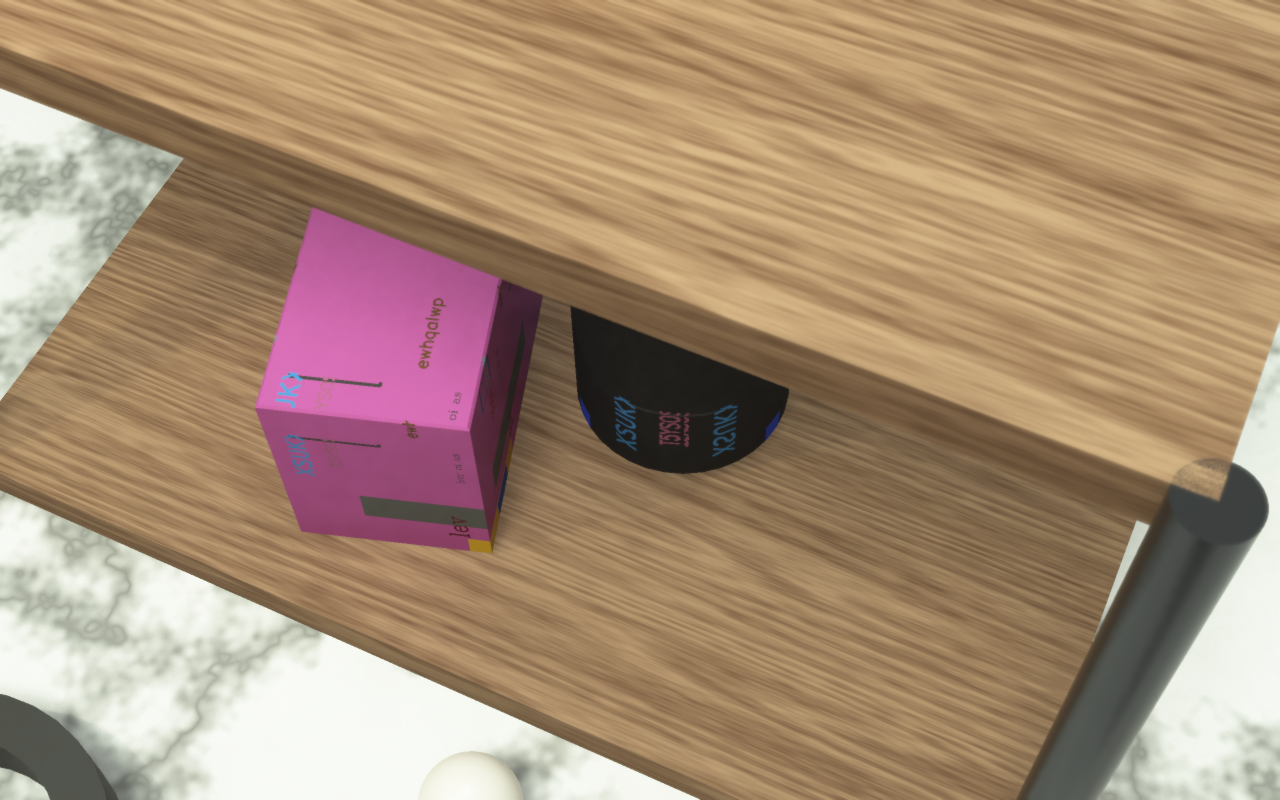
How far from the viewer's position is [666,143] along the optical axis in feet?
1.11

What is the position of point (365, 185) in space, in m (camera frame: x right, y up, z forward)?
(-0.051, 0.040, 0.335)

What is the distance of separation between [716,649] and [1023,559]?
0.10 meters

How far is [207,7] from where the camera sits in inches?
14.09

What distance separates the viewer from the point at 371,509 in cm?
54.6

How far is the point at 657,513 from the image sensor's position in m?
0.57

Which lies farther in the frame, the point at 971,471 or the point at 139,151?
the point at 139,151

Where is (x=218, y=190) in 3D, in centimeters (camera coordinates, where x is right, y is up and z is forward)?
(-14.8, 7.4, 63.7)

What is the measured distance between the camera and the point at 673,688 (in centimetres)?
53.7

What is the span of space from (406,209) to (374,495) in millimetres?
214

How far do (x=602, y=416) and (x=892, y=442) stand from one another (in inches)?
3.74

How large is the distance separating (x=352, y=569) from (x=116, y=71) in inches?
9.44

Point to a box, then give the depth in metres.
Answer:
(395,389), 0.503 metres

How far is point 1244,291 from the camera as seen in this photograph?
1.047ft

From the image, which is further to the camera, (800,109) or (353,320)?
(353,320)

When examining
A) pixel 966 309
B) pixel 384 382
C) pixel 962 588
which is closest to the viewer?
pixel 966 309

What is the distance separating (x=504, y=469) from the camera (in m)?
0.57

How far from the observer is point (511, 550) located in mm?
562
